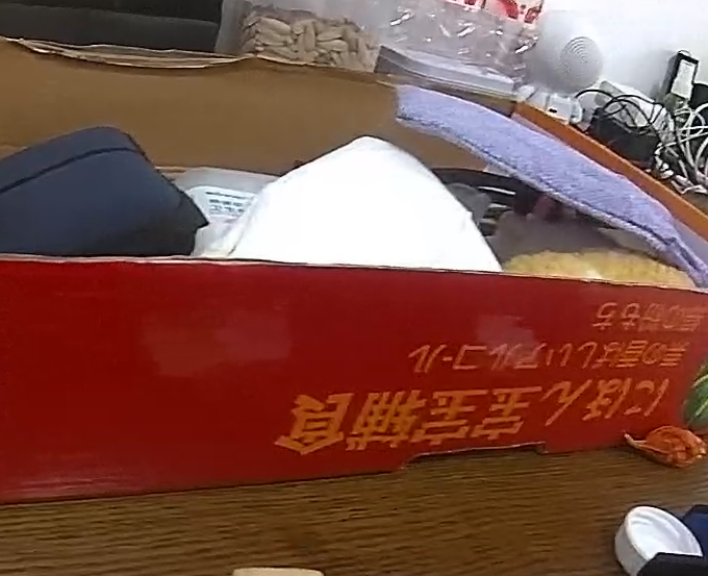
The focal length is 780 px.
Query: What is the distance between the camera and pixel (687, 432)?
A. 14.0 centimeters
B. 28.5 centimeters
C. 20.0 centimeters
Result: B.
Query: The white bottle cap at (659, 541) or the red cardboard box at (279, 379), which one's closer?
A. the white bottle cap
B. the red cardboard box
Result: B.
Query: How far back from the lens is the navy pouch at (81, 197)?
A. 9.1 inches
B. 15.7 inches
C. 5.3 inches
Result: A.
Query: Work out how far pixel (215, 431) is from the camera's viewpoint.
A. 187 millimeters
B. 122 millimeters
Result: A.
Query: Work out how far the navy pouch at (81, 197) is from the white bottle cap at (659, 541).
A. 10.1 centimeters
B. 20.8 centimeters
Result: B.
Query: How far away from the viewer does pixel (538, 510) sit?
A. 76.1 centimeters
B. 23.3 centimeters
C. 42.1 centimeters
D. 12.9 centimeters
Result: B.
